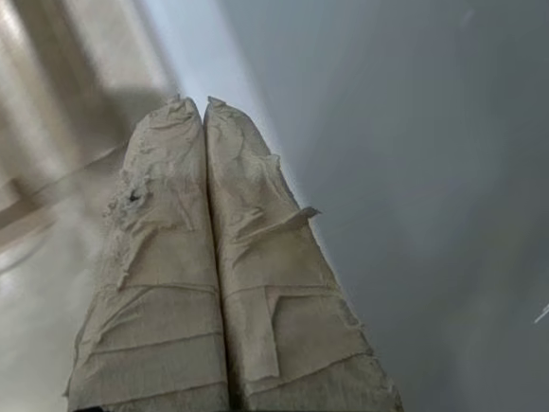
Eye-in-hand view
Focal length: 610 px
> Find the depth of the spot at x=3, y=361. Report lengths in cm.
85.2
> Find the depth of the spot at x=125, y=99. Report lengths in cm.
46.6
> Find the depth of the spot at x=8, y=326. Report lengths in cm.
85.3
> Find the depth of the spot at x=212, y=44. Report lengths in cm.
47.5
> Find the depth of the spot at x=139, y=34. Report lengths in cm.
45.5
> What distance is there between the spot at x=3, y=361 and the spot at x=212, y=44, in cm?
62.3
